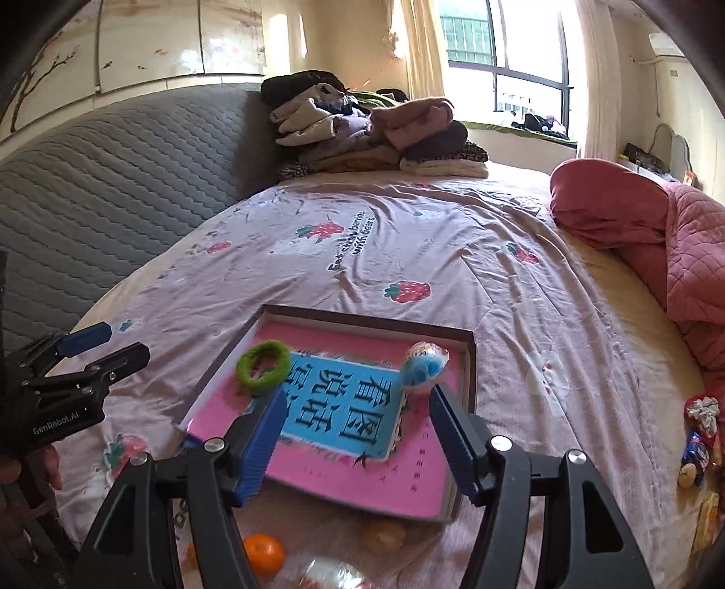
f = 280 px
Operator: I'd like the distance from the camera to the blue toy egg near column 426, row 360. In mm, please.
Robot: 261 mm
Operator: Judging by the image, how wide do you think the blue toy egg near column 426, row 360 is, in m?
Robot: 0.038 m
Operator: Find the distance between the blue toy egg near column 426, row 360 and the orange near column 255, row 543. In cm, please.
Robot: 23.0 cm
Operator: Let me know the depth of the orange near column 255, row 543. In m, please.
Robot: 0.159 m
